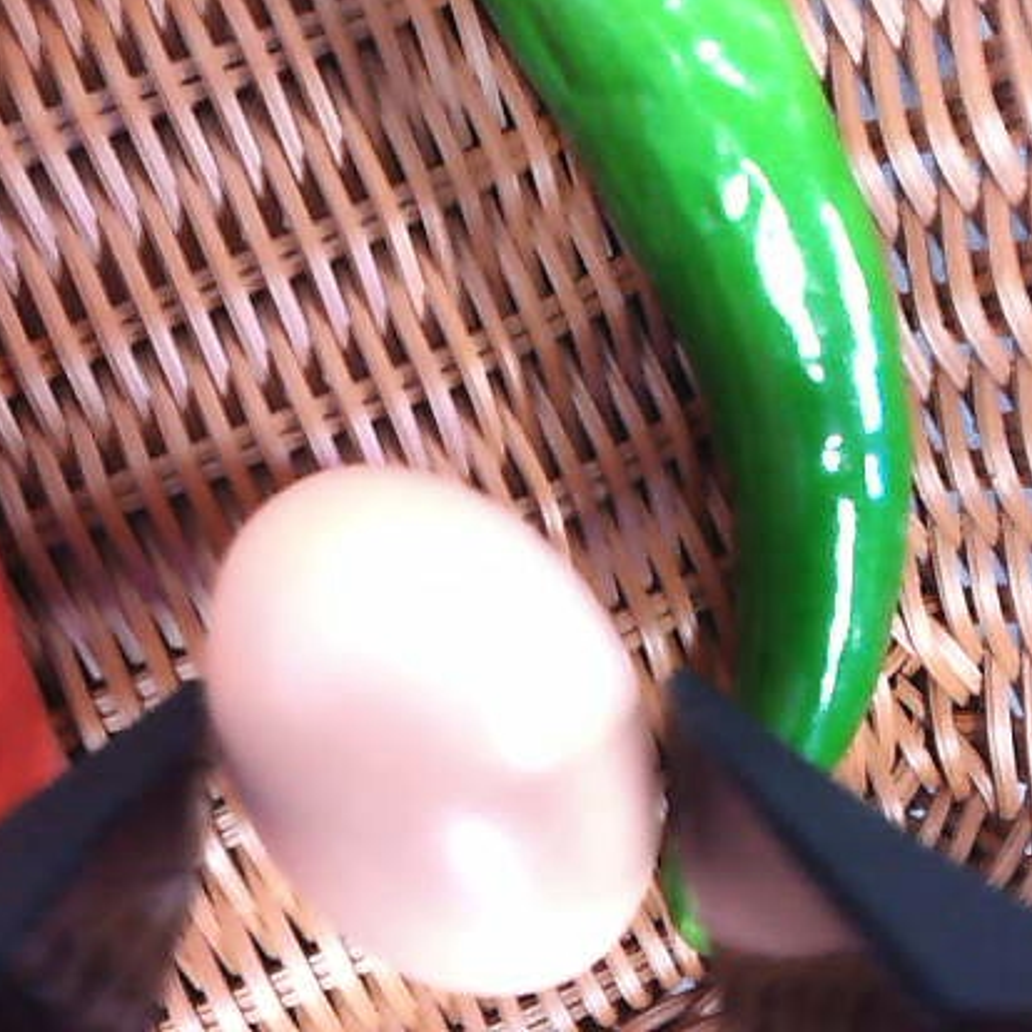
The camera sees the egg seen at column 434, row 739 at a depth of 9.6 cm.
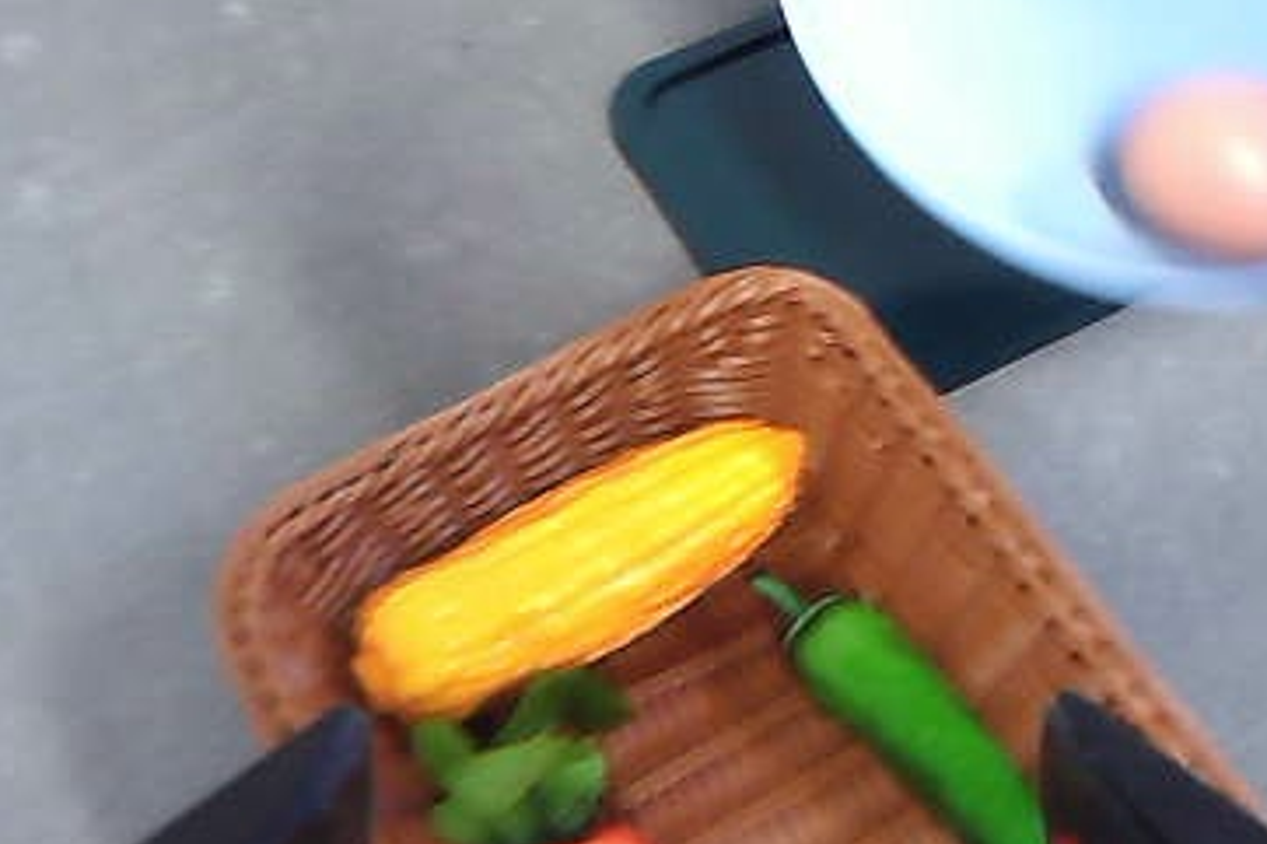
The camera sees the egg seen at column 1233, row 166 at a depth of 44.9 cm.
